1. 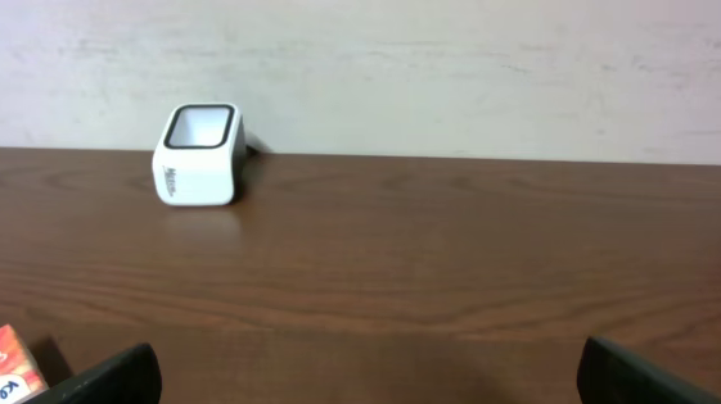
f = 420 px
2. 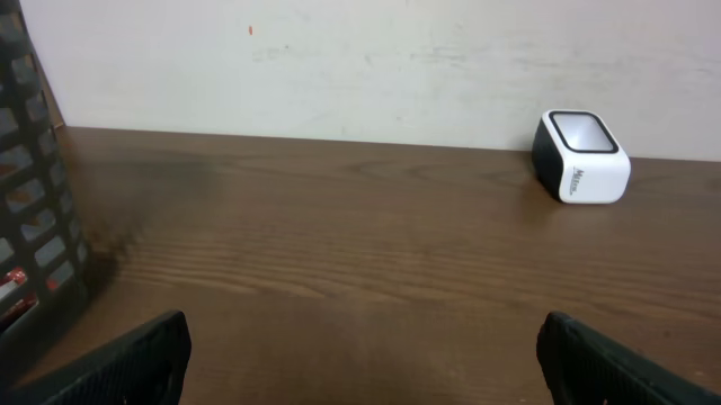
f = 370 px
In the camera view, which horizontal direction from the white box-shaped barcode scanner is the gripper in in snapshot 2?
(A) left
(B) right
(A) left

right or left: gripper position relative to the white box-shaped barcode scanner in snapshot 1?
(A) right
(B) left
(A) right

